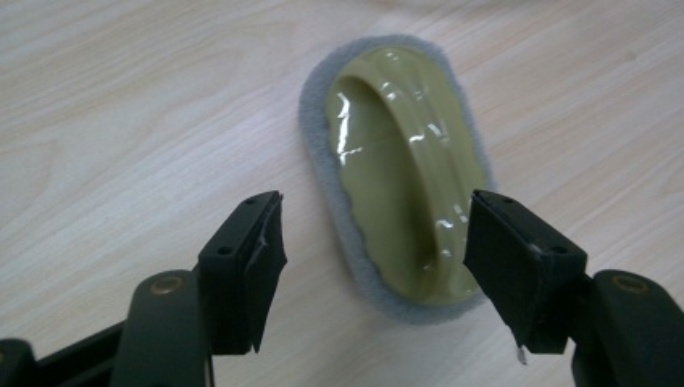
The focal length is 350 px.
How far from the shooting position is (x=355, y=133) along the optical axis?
151mm

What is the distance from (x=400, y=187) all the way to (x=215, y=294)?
98 mm

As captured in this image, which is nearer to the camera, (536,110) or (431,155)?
(431,155)

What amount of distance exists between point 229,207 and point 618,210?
218mm

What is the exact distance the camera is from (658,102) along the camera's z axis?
0.681 feet

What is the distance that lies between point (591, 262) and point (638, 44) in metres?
0.13

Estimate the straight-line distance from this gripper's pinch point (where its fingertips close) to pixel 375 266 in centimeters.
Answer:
5.0

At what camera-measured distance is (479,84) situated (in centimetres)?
19.1

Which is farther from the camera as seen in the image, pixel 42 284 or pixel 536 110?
pixel 536 110

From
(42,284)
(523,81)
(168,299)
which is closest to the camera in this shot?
(168,299)

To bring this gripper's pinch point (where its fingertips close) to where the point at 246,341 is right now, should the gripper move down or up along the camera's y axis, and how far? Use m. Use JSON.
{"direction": "down", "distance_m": 0.023}

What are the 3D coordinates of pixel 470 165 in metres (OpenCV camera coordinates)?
(0.053, -0.012, 0.144)

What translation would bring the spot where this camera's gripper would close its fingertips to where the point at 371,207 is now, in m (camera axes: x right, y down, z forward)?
(0.003, -0.002, 0.039)

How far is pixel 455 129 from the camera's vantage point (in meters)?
0.14

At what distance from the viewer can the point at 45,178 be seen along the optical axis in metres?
0.16

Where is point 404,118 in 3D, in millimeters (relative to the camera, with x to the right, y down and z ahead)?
(24, -29, 135)

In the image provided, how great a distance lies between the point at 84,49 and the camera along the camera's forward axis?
0.16m

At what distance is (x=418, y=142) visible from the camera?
0.14 metres

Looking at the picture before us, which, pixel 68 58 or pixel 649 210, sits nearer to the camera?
pixel 68 58

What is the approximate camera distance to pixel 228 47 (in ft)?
0.56

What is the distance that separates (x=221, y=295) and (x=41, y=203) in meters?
0.14

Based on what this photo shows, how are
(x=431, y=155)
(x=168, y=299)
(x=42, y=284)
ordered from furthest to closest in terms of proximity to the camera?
(x=42, y=284) > (x=431, y=155) > (x=168, y=299)

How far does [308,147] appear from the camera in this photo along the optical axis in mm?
177

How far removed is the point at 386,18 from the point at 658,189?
0.620 ft

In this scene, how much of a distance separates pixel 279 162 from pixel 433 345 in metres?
0.12

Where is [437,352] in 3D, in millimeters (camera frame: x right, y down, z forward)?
(51, 84, 185)

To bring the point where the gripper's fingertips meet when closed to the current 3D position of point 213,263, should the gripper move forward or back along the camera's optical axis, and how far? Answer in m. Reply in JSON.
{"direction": "back", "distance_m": 0.045}
